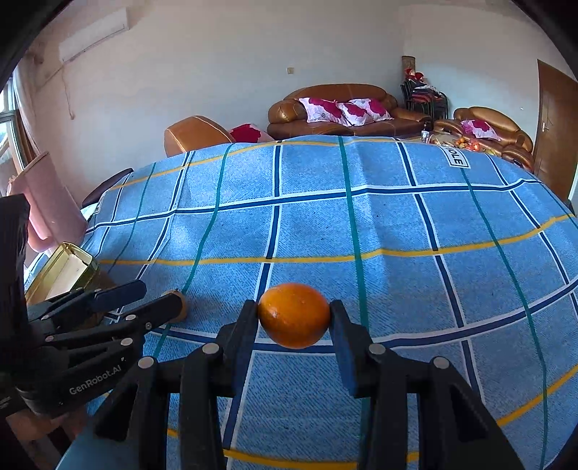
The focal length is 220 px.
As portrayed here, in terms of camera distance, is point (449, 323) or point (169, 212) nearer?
point (449, 323)

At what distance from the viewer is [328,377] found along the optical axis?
0.386 ft

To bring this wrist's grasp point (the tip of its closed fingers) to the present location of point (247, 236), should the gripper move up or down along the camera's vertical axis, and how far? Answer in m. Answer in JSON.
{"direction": "up", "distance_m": 0.049}

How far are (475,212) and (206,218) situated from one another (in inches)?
12.33

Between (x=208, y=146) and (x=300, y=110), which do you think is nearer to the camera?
(x=208, y=146)

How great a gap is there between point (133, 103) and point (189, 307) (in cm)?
249.6

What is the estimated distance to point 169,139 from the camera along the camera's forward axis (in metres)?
1.15

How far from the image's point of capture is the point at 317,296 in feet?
0.36

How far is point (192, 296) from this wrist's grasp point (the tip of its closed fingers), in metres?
0.10

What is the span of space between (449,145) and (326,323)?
72.66 inches

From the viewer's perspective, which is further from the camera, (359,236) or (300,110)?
(300,110)

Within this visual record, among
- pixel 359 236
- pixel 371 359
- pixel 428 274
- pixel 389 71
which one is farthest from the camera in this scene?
pixel 389 71

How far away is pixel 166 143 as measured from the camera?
4.227ft

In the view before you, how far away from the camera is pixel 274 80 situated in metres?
2.05

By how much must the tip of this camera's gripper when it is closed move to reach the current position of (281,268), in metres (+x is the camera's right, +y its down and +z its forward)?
(-0.010, -0.020, 0.061)

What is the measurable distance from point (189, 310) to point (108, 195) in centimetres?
34.9

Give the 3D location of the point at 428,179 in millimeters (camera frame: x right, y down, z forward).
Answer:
(157, -79, 209)

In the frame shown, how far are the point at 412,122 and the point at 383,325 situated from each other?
3.08 metres

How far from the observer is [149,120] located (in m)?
1.66

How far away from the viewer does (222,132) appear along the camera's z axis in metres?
1.08

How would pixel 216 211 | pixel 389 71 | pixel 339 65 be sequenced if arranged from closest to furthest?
1. pixel 216 211
2. pixel 339 65
3. pixel 389 71

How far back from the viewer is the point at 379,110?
7.212 ft

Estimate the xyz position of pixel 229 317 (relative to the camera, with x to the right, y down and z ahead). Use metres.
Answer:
(-0.048, 0.053, 0.161)

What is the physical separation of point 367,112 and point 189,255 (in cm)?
269.0

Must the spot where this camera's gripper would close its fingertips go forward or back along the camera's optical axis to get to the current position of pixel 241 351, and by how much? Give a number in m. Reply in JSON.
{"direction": "back", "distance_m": 0.049}

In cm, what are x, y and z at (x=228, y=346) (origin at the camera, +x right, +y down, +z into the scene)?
(-2.5, 3.9, 7.9)

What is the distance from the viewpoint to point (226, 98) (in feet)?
6.37
